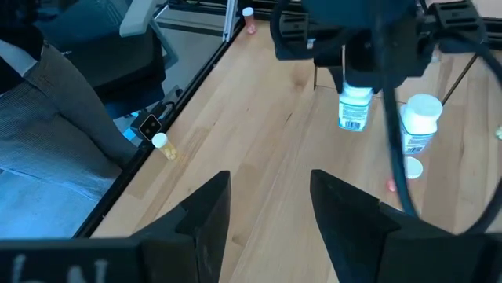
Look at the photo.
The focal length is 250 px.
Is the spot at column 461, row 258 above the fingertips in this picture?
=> No.
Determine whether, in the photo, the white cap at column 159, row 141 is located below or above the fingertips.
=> In the photo, the white cap at column 159, row 141 is above the fingertips.
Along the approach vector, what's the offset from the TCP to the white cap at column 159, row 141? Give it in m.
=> Around 0.329 meters to go.
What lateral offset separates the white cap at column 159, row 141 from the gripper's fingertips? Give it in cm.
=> Approximately 17.2 centimeters to the left.
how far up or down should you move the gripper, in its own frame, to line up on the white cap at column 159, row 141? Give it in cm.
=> You'd move 10.6 centimeters down.
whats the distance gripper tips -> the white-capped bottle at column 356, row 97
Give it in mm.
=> The white-capped bottle at column 356, row 97 is 246 millimeters away.
